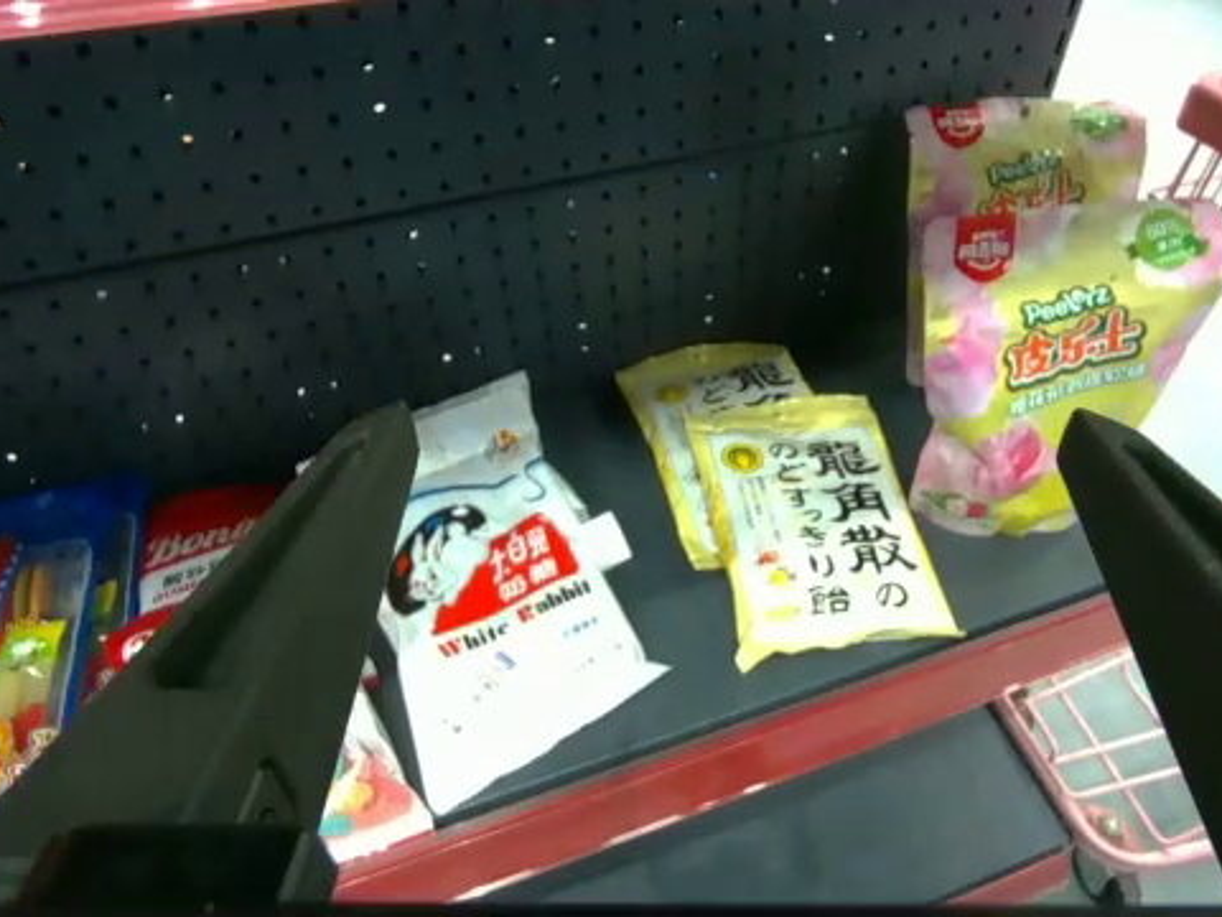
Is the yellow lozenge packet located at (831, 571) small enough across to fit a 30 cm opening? Yes.
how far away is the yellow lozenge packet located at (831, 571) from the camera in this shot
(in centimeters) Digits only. 48.3
